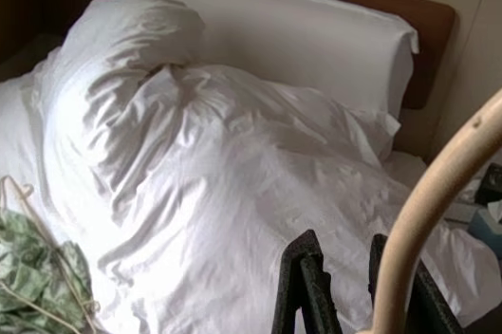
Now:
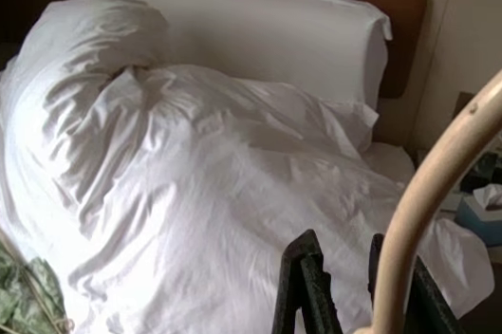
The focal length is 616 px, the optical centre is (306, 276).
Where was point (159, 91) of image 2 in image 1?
[194, 90]
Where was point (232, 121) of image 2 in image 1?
[261, 123]
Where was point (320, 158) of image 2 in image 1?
[343, 164]
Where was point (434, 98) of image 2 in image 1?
[454, 111]
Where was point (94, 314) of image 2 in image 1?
[120, 298]
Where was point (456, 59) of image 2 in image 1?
[479, 75]
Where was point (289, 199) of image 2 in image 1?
[313, 201]
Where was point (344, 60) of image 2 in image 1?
[371, 70]
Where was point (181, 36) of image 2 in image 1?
[216, 37]
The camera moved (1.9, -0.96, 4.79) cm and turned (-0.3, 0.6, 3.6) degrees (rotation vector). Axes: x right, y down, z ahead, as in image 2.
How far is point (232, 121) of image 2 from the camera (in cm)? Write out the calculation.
Same point in image 1: (261, 123)
Lens distortion: small
With the camera's turn undone = (261, 123) rotated by (0.3, -0.6, -3.6) degrees = (245, 123)
Shift in x = 245 - 232 = 13 px
Pixels from centre = 245 - 306 = -61 px
Depth = (focal length * move right - pixels from centre * move ahead) / shift = (616 * 1.9 - (-61) * 4.79) / 13 = (1170.4 - (-292.19)) / 13 = 1462.59 / 13 = 112.5 cm
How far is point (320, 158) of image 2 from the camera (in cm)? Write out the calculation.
Same point in image 1: (343, 164)
Lens distortion: small
With the camera's turn undone = (343, 164) rotated by (0.3, -0.6, -3.6) degrees = (329, 159)
Shift in x = 329 - 320 = 9 px, too small to triangulate
Depth by eye ~ 116.4 cm
